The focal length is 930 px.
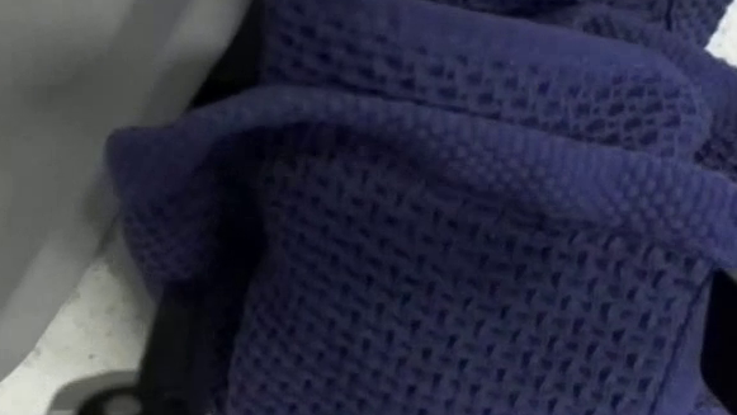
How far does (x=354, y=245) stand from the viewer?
7.28 inches

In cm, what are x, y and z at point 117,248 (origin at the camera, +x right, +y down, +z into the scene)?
(-6.7, 1.1, 24.0)

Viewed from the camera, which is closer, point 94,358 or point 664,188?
point 664,188

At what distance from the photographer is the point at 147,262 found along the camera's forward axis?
20.6 cm

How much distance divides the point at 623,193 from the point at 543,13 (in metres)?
0.054

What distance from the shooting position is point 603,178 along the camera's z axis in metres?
0.182

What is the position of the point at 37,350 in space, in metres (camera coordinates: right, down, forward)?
(-0.093, 0.040, 0.253)

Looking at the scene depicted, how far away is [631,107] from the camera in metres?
0.203

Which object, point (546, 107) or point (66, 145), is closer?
point (546, 107)

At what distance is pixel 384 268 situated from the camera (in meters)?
0.185

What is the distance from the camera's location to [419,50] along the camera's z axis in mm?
182

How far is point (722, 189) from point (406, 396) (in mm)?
74

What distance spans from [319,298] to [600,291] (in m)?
0.057

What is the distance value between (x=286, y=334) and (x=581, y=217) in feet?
0.213

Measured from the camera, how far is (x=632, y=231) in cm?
19.0

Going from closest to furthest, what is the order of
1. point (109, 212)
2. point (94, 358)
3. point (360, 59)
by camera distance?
1. point (360, 59)
2. point (109, 212)
3. point (94, 358)

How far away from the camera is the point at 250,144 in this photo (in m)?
0.186

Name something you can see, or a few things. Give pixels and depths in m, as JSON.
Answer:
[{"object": "crumpled purple-blue cloth", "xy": [530, 65], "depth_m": 0.192}]
